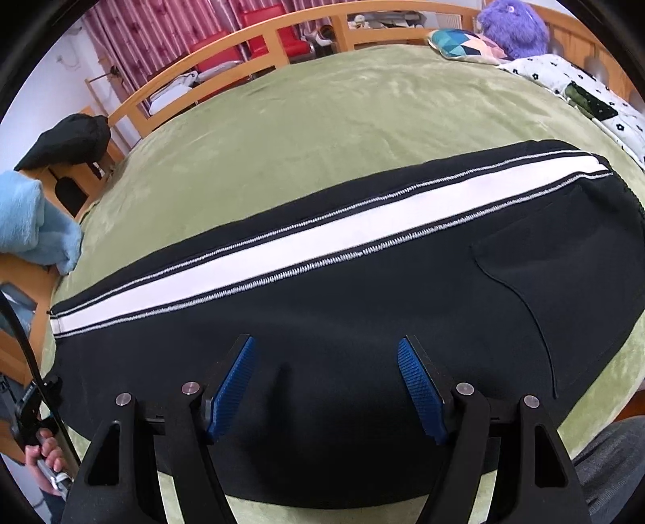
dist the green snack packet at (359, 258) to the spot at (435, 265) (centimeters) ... not in view
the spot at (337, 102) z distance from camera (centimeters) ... 42.3
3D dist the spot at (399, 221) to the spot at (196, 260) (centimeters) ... 20.3
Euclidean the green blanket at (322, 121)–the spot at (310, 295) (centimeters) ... 34.5
